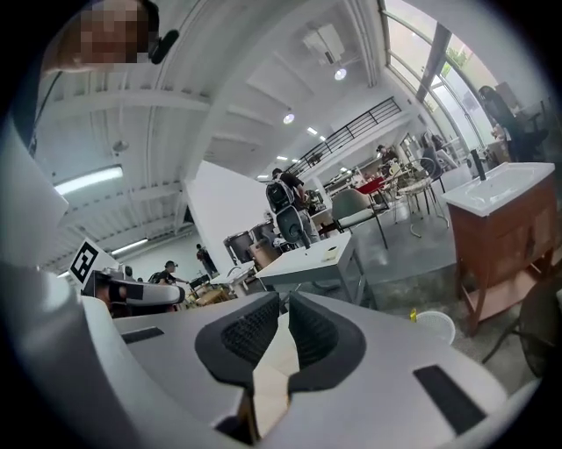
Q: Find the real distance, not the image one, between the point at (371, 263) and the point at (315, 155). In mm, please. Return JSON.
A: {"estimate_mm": 5804}
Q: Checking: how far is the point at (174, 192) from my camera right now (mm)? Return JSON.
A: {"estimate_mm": 2329}
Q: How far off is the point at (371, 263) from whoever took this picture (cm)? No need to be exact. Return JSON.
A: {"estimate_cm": 120}
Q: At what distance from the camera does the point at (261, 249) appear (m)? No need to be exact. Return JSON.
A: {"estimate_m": 2.76}
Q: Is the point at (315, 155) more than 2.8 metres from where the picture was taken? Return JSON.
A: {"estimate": true}
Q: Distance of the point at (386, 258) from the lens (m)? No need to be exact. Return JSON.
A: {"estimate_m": 1.13}
